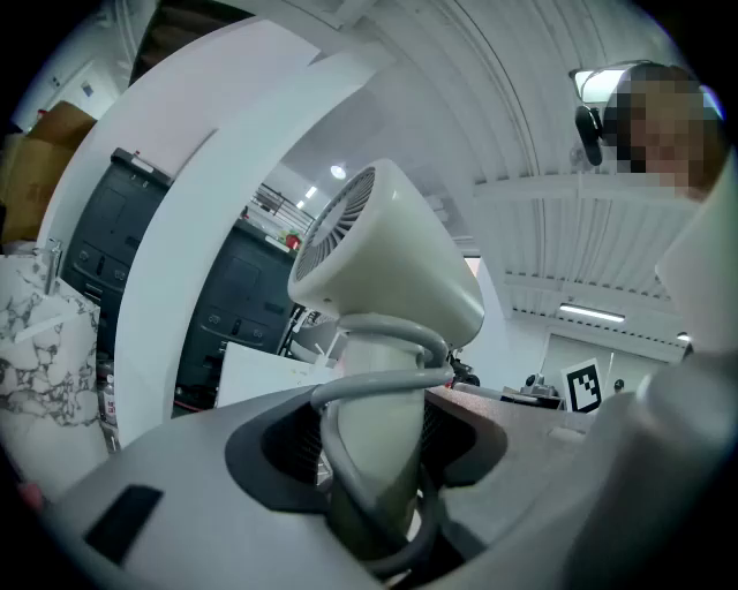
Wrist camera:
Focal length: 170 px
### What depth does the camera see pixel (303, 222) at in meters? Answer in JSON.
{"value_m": 5.91}

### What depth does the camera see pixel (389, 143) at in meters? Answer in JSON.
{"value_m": 3.48}

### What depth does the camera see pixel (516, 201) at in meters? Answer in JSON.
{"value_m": 1.42}

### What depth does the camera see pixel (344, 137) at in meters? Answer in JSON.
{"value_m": 3.62}

